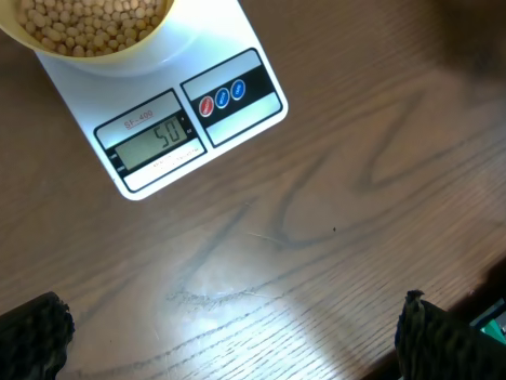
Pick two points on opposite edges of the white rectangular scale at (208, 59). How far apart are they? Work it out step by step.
True size ≈ 15.2 cm
Opposite edges: (80, 126), (252, 28)
Size in pixels = √((252 - 80)² + (126 - 28)²) = 198 px
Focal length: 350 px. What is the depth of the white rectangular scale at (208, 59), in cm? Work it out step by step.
Distance from the camera = focal length × true size / size in pixels = 350 × 15.2 / 198 = 26.9 cm
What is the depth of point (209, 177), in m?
0.295
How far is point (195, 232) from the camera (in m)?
0.294
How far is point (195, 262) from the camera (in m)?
0.295
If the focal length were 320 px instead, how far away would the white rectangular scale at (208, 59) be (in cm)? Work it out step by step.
Distance from the camera = focal length × true size / size in pixels = 320 × 15.2 / 198 = 24.6 cm
